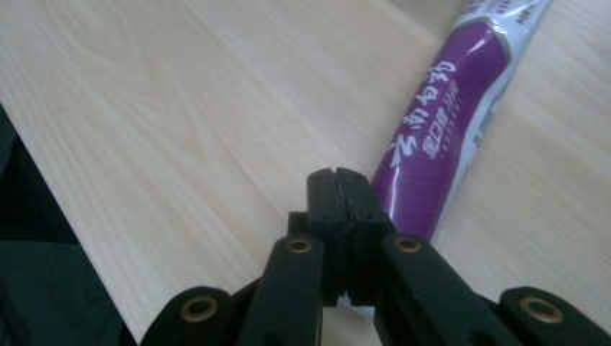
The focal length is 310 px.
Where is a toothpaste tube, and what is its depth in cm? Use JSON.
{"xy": [440, 123], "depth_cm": 13.3}
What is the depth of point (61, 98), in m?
0.162
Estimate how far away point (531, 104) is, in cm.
15.3
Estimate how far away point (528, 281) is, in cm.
12.3
